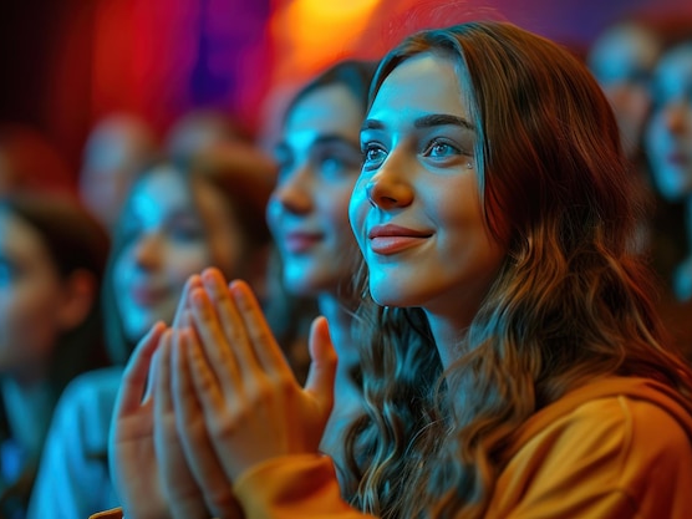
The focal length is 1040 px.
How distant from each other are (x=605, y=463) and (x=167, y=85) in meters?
5.46

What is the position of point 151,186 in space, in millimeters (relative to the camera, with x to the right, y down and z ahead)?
(-476, -180, 2540)

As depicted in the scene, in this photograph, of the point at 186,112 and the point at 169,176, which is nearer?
the point at 169,176

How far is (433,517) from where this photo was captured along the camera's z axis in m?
1.15

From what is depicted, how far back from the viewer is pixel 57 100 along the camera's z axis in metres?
6.13

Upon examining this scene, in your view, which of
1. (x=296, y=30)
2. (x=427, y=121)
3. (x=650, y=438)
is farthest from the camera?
(x=296, y=30)

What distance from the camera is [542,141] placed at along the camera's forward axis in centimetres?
126

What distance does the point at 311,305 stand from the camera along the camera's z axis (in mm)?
2337

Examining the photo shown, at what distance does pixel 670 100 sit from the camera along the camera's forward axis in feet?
7.84

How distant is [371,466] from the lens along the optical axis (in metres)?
1.44

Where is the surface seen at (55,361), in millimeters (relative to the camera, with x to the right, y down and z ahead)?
(-737, 259, 2629)

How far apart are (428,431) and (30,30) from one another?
17.1 ft

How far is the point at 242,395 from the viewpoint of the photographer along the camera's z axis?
1.19 m

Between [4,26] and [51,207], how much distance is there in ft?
11.7

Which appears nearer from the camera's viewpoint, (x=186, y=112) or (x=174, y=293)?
(x=174, y=293)

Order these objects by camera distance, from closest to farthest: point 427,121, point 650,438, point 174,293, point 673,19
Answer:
point 650,438
point 427,121
point 174,293
point 673,19

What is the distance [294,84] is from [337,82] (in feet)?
10.7

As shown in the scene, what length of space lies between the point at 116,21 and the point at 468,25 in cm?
514

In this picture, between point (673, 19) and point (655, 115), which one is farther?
point (673, 19)

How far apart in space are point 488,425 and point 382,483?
272mm

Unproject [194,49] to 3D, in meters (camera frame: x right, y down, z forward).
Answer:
(-0.89, -1.24, 6.15)

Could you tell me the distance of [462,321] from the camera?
134cm

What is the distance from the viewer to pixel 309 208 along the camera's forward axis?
206cm
